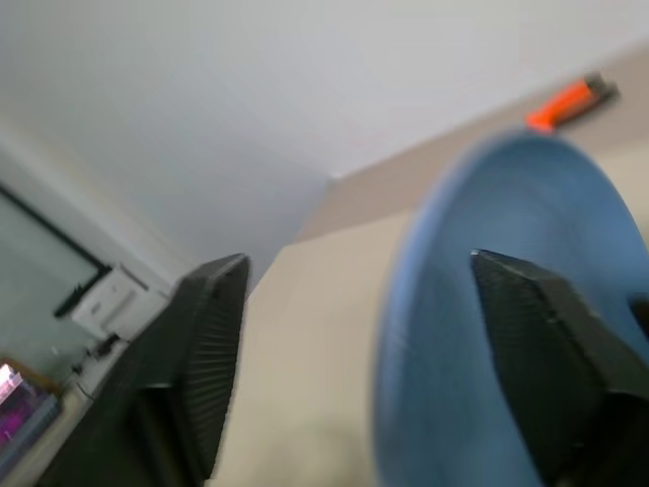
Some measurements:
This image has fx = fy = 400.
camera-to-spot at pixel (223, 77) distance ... 31.5 inches
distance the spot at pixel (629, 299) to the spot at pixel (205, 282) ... 7.1 inches
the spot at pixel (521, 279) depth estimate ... 3.1 inches
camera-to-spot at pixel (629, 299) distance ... 6.7 inches
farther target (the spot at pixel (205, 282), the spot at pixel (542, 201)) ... The spot at pixel (542, 201)
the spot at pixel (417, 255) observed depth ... 3.7 inches
